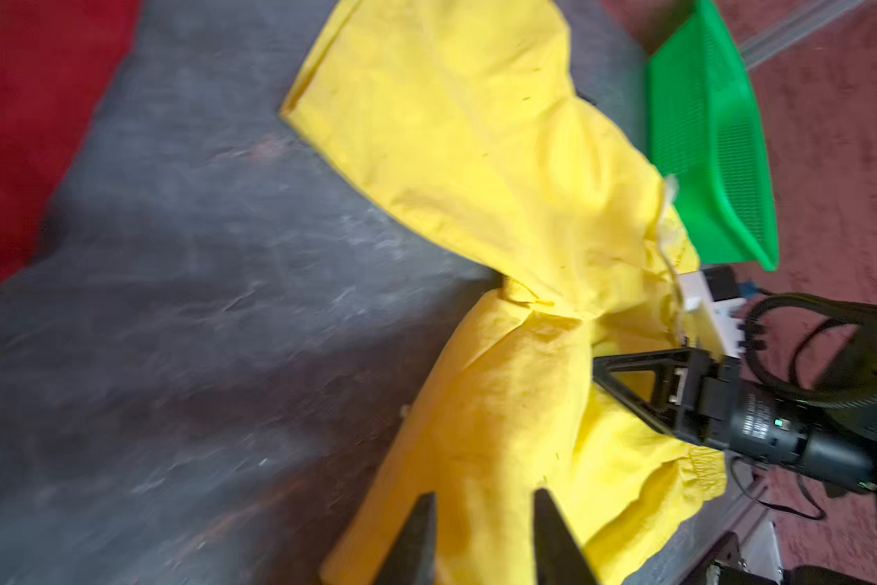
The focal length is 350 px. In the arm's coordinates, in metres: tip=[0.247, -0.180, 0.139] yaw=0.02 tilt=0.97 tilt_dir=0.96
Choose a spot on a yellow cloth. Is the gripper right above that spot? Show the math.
Yellow cloth: pixel (434, 102)
Going straight down, the gripper lands at: (322, 464)
Error right in the image ≈ 0.051 m
Error up in the image ≈ 0.237 m
Image right, in the arm's axes = (cos(yaw), sin(yaw)) = (cos(0.02), sin(0.02)) = (1.000, 0.020)
Image up, in the arm's axes = (-sin(yaw), cos(yaw)) = (-0.020, 1.000)
Move = error right · image right + error up · image up = 0.051 · (1.000, 0.020) + 0.237 · (-0.020, 1.000) = (0.046, 0.238) m
Target = tip + move = (0.247, -0.180) + (0.046, 0.238) = (0.293, 0.058) m
Length of the move = √(0.046² + 0.238²) = 0.242 m
Lined up (within 0.02 m)? 0.242 ≥ 0.02, so no
